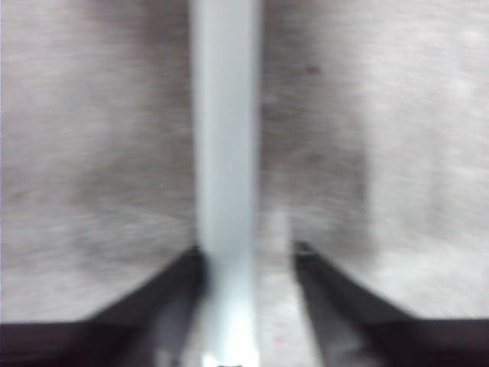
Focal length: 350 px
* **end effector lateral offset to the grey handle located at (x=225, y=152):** Left: 1 cm
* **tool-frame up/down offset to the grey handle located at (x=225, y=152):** Up: 4 cm
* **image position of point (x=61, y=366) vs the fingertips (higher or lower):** Lower
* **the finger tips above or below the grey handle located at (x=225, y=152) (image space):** Below
